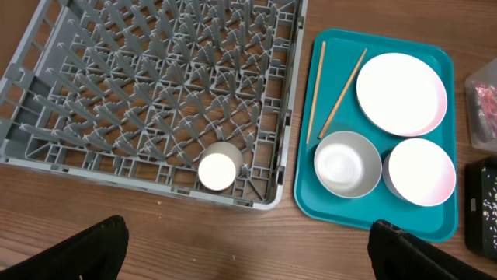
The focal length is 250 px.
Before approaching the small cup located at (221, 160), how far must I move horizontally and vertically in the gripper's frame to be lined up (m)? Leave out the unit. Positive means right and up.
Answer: -0.040, -0.118
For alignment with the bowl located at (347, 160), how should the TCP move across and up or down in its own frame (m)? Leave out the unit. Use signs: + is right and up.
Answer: 0.189, -0.176
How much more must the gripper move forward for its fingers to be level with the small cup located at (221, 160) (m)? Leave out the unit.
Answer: 0.251
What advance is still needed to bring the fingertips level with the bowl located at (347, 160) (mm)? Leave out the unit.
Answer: 349
